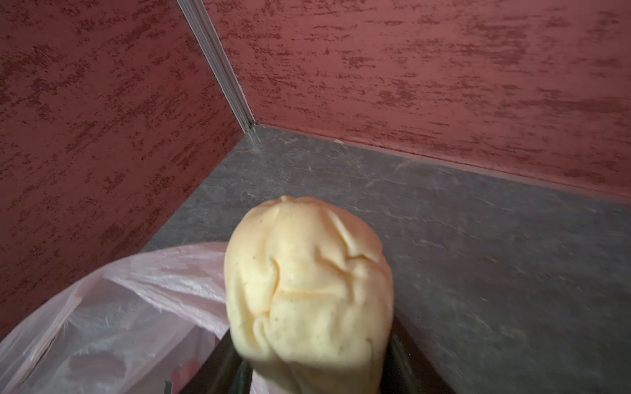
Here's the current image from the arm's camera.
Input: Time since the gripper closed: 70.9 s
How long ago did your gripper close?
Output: 70.9 seconds ago
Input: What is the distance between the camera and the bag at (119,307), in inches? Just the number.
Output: 8.2
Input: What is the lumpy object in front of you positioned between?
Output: It is between your dark gripper fingers.
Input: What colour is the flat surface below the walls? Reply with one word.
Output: Grey
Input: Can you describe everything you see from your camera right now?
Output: A lumpy, pale cream object, perhaps a fruit, is held up close between dark gripper fingers. Behind it is a dark grey surface with a translucent plastic bag at the lower left. Reddish, textured walls meet at a corner with a metallic-looking strip.
